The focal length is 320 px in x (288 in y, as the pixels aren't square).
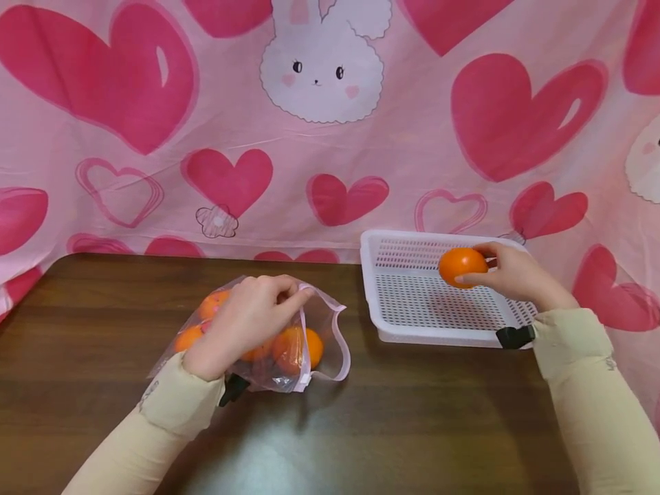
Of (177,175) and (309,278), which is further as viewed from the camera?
(309,278)

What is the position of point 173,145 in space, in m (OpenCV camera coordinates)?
(-0.247, -0.180, 0.496)

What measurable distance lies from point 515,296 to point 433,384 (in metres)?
0.215

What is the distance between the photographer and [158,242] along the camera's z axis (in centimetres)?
66.3

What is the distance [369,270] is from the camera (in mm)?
576

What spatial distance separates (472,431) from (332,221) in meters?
0.443

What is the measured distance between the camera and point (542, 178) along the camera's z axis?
0.610m

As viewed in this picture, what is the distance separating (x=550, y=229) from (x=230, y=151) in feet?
2.126

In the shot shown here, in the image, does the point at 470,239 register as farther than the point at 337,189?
Yes

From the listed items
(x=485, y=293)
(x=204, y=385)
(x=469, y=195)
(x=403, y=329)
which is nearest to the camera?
(x=204, y=385)

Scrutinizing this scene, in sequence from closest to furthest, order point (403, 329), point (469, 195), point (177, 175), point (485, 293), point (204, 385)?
point (204, 385), point (403, 329), point (177, 175), point (469, 195), point (485, 293)

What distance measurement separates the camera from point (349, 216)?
0.630 meters

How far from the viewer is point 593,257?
0.559m

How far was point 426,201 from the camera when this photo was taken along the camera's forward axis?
626 millimetres

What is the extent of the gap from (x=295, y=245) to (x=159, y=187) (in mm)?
283

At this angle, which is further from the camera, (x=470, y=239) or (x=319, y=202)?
(x=470, y=239)

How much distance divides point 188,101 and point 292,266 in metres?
0.422

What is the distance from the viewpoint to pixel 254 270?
2.370ft

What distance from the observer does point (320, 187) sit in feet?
1.873

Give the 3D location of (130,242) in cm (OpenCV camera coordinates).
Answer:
(-41.6, -1.3, 65.2)

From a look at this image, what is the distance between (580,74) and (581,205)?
0.249 meters

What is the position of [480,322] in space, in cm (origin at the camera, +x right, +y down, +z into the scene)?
(29.5, 16.3, 63.7)

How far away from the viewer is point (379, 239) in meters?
0.678
